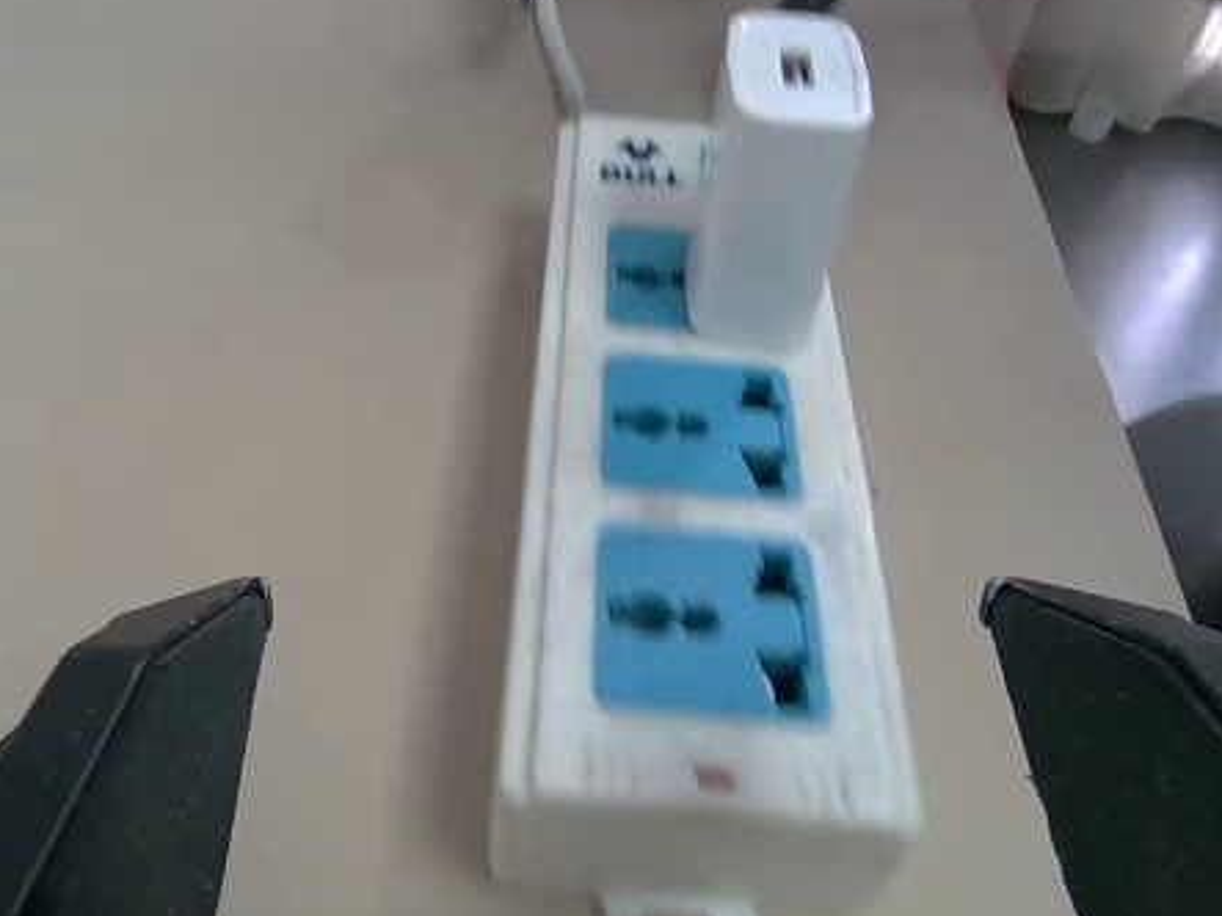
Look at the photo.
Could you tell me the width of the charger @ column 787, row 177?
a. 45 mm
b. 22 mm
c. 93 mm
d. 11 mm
b

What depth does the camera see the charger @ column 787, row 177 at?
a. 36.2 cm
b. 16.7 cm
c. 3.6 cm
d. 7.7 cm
b

